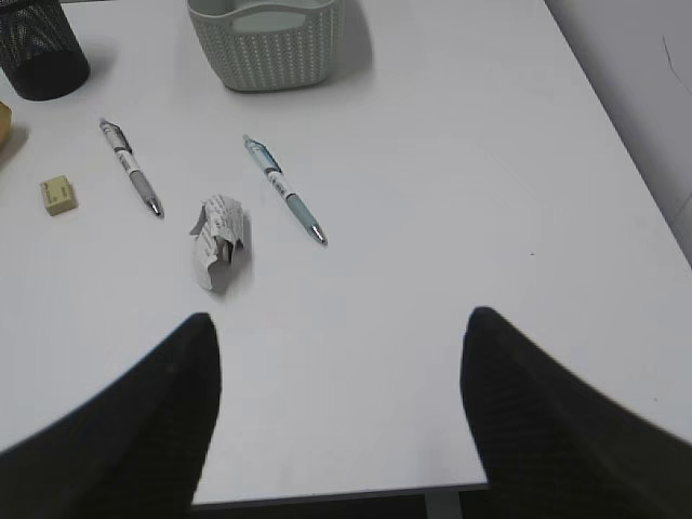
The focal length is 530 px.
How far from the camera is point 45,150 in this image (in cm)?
49.5

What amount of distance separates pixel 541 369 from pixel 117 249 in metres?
0.395

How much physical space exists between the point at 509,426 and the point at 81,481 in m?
0.067

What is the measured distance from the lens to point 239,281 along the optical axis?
0.400 metres

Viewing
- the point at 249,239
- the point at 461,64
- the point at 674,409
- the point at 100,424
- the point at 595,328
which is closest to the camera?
the point at 100,424

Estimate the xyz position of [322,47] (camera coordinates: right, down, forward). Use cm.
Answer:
(-2.4, -18.0, 50.0)

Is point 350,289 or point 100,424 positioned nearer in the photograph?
point 100,424

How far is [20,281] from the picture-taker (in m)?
0.406

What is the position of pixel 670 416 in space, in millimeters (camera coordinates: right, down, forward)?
(200, 110, 331)

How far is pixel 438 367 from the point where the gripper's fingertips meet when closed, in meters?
0.248

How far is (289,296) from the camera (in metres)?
0.391

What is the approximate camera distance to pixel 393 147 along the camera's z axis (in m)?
0.483

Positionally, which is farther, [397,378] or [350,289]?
[350,289]

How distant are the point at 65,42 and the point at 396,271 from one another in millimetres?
401

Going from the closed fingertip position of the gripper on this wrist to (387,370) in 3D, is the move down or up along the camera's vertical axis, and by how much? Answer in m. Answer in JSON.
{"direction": "down", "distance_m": 0.062}

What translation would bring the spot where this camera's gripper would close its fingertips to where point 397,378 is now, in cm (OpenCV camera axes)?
(3.4, 6.7, 22.9)

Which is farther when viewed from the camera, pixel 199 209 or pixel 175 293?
pixel 199 209

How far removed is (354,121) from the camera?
506 millimetres

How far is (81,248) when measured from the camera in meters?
0.424

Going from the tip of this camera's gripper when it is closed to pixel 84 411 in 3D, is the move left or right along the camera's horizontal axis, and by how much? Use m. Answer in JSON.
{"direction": "left", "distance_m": 0.038}

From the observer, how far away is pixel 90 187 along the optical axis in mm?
464

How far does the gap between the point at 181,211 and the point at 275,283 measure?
0.112 metres

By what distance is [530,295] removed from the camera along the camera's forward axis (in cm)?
38.6

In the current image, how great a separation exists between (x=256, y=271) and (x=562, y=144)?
0.294 meters

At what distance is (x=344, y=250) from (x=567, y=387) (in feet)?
1.089

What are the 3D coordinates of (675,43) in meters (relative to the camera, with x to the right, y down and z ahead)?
(0.280, -0.167, 0.457)

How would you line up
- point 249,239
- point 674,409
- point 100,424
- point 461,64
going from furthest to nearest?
1. point 461,64
2. point 249,239
3. point 674,409
4. point 100,424
